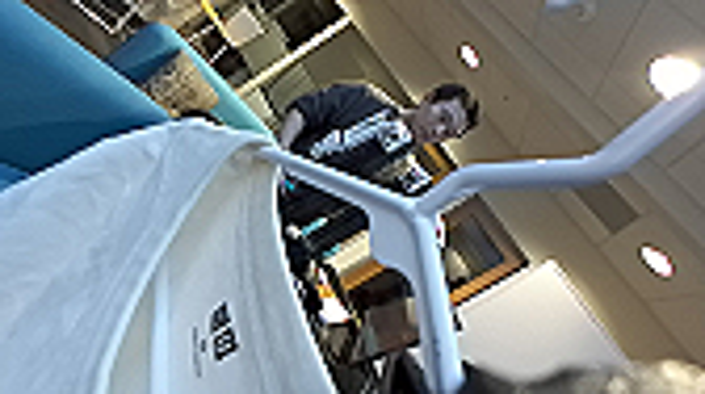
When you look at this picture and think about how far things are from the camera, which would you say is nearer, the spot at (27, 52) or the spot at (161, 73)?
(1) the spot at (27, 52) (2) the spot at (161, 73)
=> 1
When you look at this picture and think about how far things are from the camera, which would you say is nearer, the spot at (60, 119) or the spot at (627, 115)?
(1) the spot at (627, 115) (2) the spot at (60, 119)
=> 2
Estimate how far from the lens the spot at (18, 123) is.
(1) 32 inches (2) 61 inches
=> 1
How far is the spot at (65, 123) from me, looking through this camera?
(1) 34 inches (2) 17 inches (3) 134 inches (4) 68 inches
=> 1
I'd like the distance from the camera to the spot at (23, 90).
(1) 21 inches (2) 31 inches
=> 2
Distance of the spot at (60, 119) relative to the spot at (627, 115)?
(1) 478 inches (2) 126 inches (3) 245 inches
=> 2
